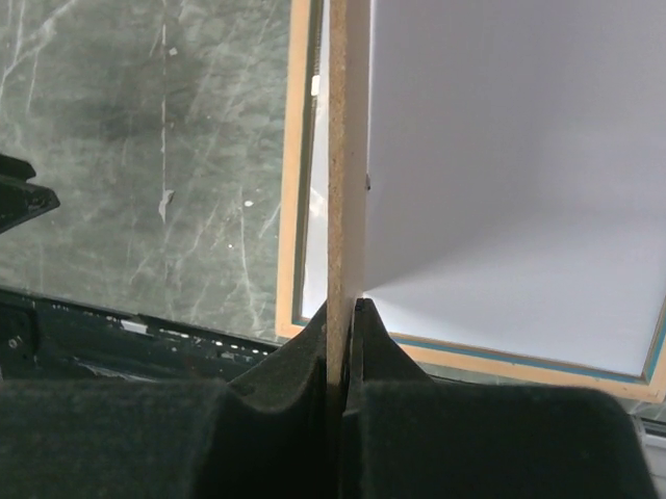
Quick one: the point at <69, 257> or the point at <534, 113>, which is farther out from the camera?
The point at <69, 257>.

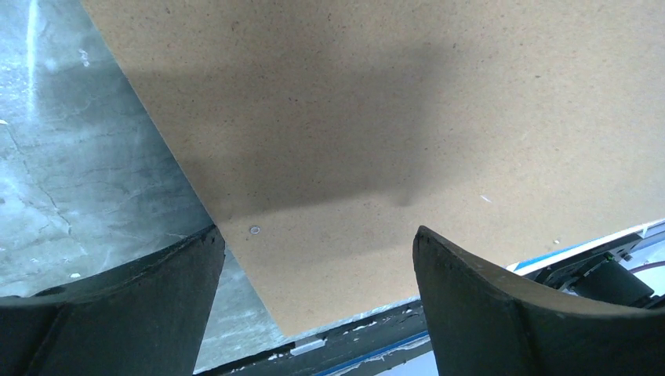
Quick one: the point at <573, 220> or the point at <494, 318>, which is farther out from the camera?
The point at <573, 220>.

